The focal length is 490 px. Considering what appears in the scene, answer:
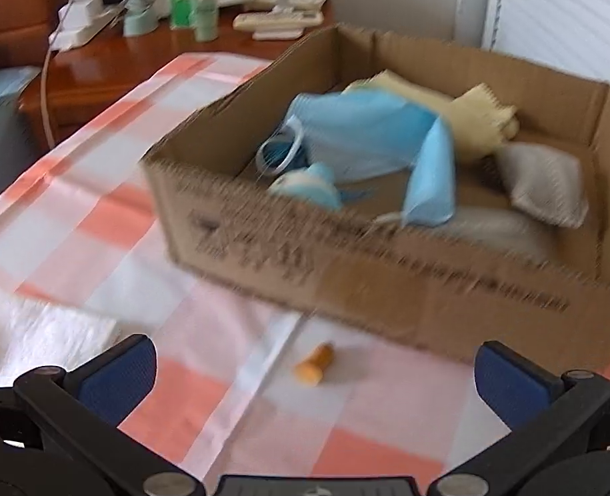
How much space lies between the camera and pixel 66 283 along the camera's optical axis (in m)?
0.29

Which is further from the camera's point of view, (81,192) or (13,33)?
(13,33)

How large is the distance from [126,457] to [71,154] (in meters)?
0.39

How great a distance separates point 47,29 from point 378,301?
31.95 inches

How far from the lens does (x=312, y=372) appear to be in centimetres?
23.7

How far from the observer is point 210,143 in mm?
298

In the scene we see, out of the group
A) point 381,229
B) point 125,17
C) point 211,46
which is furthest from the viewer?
point 125,17

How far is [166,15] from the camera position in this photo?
2.652 feet

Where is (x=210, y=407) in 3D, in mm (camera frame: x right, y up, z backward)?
(-46, -78, -232)

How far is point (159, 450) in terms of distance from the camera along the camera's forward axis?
0.704 ft

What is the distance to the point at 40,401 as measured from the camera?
76 mm

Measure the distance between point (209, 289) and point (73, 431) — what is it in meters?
0.22

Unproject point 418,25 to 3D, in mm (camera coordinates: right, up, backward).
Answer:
(245, 480, -981)

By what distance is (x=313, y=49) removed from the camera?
0.39 meters

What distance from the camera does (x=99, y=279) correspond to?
296 millimetres

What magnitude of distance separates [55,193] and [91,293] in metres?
0.12

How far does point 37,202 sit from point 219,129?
0.556 feet

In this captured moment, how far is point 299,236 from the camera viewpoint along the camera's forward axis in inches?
9.06

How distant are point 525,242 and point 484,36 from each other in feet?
2.80

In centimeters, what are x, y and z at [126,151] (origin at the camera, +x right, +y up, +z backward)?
(-15.2, 8.1, -39.8)

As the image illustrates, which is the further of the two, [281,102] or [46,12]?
[46,12]

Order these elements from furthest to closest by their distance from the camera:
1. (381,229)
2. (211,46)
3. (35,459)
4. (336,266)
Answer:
(211,46), (336,266), (381,229), (35,459)

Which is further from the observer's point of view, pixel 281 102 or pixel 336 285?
pixel 281 102
